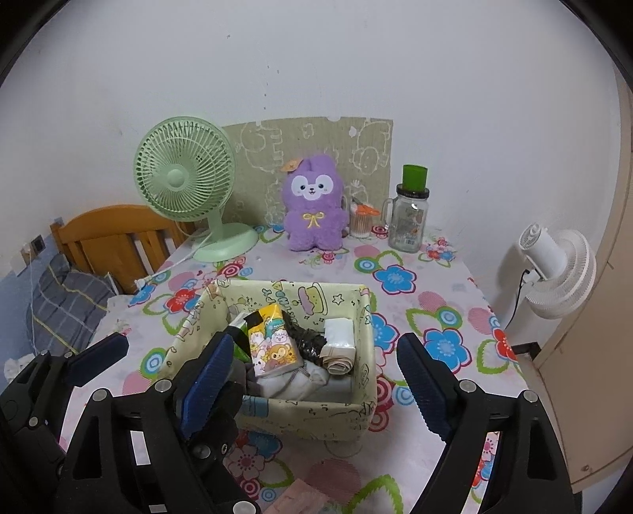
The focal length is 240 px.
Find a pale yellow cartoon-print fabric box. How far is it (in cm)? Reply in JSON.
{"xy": [308, 304], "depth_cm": 29.1}
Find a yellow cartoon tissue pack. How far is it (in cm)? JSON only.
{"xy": [275, 356], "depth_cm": 23.4}
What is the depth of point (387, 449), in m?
0.199
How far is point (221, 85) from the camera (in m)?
0.436
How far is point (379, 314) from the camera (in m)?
0.366
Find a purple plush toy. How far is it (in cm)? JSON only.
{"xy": [315, 220], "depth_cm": 49.6}
